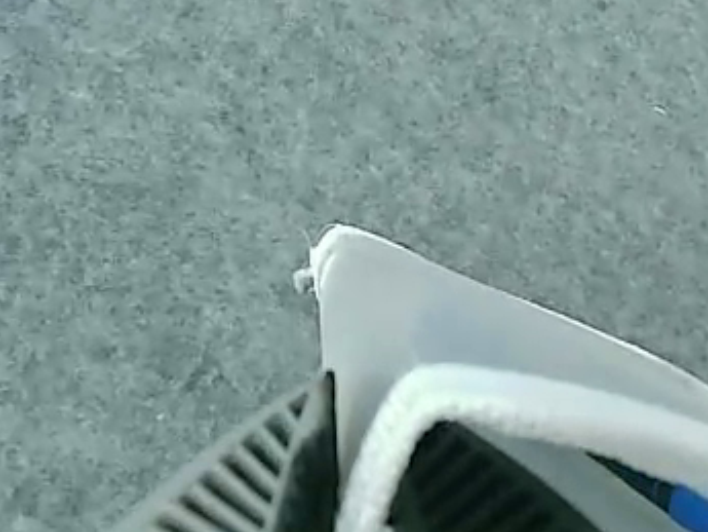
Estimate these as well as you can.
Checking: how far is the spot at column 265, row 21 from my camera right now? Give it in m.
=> 0.305
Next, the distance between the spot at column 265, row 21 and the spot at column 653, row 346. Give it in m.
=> 0.162
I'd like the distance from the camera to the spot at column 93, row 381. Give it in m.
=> 0.265
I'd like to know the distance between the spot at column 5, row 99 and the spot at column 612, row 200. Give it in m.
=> 0.190
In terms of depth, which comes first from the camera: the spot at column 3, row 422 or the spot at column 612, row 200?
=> spot at column 3, row 422
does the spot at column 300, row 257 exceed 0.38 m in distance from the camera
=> no
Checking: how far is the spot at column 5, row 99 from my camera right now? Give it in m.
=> 0.286
